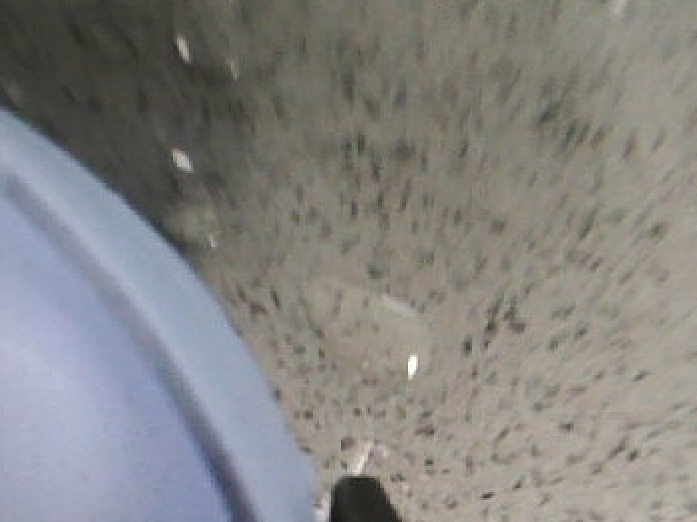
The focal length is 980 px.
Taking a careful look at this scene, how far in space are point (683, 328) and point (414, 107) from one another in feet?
0.215

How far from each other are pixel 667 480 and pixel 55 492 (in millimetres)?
113

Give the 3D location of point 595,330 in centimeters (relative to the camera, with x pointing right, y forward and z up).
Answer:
(4.7, 18.8, -1.3)

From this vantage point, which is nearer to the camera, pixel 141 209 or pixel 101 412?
pixel 101 412

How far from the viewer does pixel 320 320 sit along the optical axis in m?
0.190

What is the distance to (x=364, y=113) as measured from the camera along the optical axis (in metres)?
0.188

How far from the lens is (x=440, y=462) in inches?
7.51

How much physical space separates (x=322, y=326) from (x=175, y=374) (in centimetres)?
9.0

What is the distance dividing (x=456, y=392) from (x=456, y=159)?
45 millimetres

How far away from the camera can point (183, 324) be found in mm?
110

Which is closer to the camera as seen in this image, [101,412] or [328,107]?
[101,412]

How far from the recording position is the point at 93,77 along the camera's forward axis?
18.8 centimetres

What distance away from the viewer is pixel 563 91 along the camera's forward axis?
0.186 metres

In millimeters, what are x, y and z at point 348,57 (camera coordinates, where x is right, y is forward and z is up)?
(0, 187, 38)

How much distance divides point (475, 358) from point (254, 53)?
7.2 cm

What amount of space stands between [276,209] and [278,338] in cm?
2.5

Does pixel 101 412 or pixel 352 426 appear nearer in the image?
pixel 101 412

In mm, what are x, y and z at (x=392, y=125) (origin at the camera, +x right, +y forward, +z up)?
(8, 188, 26)

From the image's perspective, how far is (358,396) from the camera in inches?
7.51

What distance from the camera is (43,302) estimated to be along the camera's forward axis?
0.154 metres

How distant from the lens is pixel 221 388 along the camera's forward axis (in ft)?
0.349
